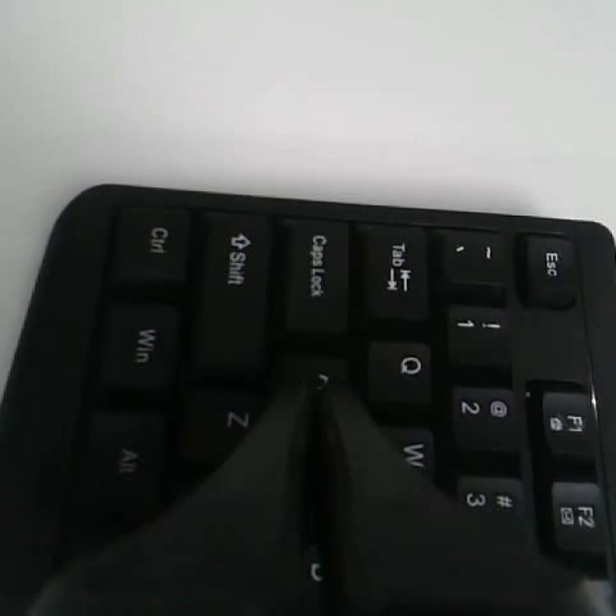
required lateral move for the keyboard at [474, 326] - Right.
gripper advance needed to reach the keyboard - 3.2 centimetres.
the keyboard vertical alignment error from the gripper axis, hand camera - 1.3 centimetres up.
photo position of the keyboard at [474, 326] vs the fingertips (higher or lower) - Higher.
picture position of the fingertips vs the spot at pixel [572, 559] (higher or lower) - Higher.
